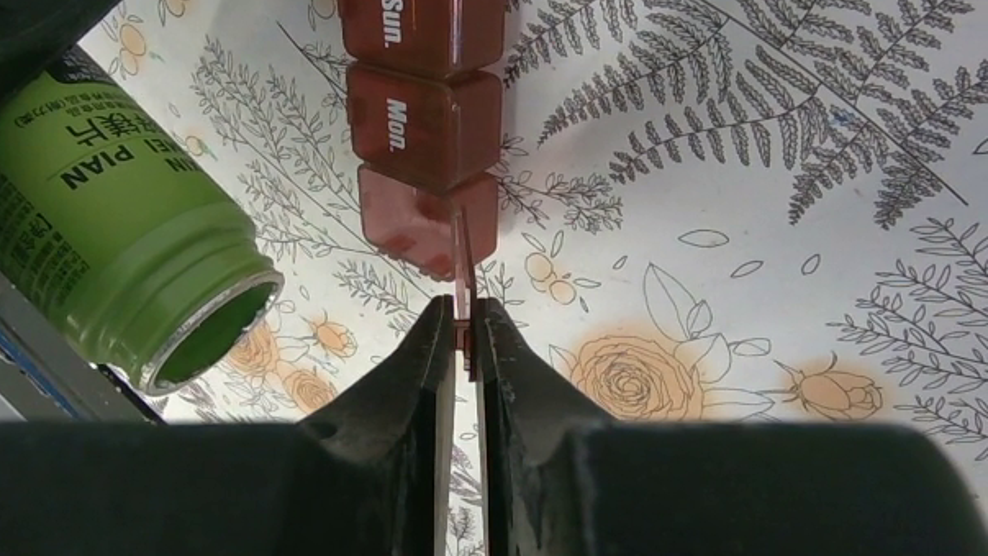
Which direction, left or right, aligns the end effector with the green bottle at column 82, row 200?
Left.

